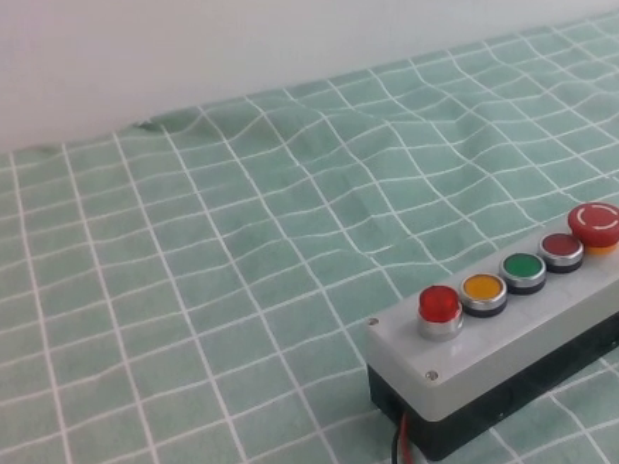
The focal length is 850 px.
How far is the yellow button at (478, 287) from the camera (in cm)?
51.9
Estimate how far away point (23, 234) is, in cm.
71.9
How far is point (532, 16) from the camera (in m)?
0.987
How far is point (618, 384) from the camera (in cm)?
55.2
